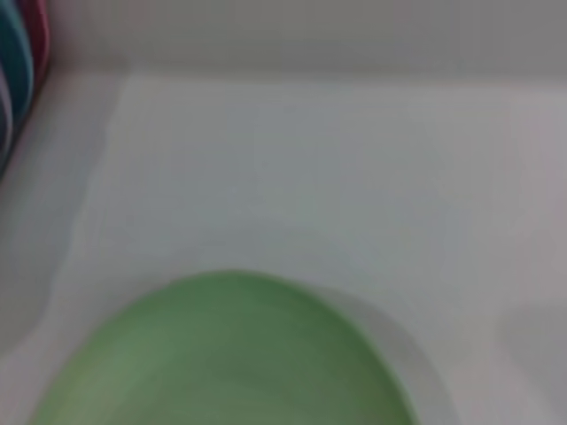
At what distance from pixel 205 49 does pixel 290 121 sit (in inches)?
3.09

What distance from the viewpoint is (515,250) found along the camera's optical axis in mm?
286

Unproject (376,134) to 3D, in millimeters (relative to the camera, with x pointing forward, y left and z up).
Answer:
(335, -55, 50)

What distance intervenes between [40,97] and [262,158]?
0.18m

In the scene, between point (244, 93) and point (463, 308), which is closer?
point (463, 308)

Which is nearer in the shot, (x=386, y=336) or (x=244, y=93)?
(x=386, y=336)

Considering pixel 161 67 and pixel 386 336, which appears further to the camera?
pixel 161 67

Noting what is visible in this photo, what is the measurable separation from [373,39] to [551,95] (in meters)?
0.12

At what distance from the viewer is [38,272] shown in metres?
0.32

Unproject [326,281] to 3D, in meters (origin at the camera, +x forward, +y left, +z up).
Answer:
(0.290, -0.020, -0.037)

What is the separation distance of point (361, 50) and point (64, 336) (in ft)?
0.81

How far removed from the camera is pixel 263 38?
0.35 meters

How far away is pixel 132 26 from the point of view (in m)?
0.36

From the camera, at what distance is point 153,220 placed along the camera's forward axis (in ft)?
1.07

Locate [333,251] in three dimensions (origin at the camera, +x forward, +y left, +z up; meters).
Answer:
(0.299, -0.025, -0.021)

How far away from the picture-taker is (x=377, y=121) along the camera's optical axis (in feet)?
1.12

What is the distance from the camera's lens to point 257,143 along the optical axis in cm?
34.2

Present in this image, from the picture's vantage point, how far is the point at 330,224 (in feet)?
1.01

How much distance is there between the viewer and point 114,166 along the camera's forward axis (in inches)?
13.82

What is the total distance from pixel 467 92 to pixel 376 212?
0.355 ft

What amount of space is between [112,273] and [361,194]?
0.15 m
